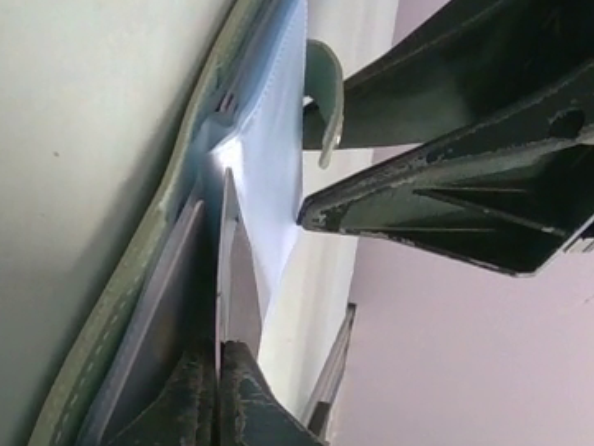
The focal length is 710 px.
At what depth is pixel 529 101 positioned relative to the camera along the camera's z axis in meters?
0.204

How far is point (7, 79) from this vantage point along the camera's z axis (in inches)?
3.29

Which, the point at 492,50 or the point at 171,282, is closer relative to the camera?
the point at 171,282

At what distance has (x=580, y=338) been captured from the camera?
73.5cm

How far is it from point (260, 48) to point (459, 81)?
0.095 m

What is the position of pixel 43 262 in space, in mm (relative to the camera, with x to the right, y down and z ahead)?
(-36, 6, 98)

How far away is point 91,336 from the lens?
0.110m

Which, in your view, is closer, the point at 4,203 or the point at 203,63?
the point at 4,203

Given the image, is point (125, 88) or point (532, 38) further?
point (532, 38)

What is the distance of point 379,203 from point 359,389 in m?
0.608

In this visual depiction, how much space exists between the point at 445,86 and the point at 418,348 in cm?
57.1

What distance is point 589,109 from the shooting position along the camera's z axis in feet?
0.632

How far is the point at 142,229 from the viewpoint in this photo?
0.413 feet

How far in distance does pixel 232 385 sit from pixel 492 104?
16.7cm

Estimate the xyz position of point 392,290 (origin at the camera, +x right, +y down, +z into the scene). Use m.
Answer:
(0.100, 0.073, 0.767)

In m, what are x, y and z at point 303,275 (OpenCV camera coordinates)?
(0.002, 0.027, 0.363)

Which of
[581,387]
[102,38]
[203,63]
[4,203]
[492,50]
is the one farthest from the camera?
[581,387]

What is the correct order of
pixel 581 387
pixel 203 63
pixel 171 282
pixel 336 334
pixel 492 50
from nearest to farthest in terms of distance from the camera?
pixel 171 282, pixel 203 63, pixel 492 50, pixel 336 334, pixel 581 387

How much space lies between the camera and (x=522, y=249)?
241mm

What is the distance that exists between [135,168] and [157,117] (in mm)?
12

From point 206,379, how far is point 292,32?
9.5 centimetres

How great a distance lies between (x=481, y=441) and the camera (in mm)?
778

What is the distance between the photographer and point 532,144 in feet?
0.652
